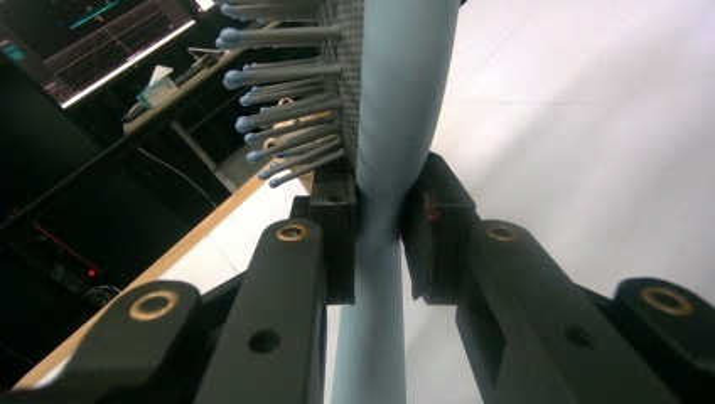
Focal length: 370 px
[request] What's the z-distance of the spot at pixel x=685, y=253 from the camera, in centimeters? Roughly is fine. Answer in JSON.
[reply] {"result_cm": 15}
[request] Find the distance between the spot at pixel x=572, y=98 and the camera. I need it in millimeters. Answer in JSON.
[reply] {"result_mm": 256}
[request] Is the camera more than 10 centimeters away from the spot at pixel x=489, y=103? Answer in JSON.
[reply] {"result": true}
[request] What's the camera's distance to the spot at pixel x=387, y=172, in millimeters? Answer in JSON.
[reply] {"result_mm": 89}
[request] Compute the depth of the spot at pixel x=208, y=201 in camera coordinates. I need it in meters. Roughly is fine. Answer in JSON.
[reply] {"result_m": 1.63}
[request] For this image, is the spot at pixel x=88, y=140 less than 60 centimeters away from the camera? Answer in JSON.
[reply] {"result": false}
